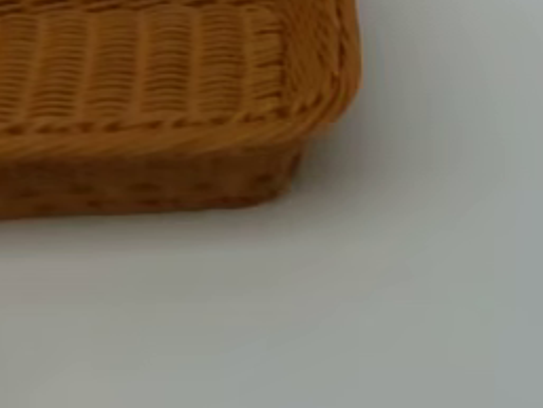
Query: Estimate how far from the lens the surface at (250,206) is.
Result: I'd estimate 561 millimeters.
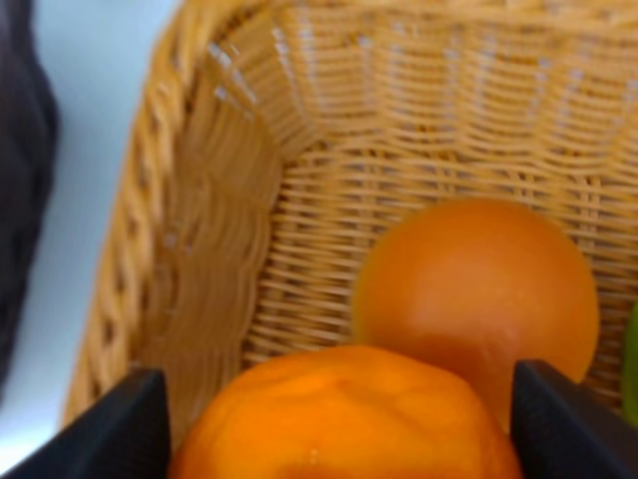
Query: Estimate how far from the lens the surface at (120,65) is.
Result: I'd estimate 238 millimeters.
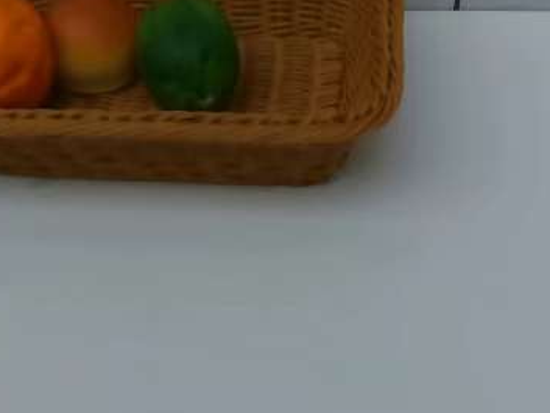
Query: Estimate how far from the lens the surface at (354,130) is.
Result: I'd estimate 496 millimeters.
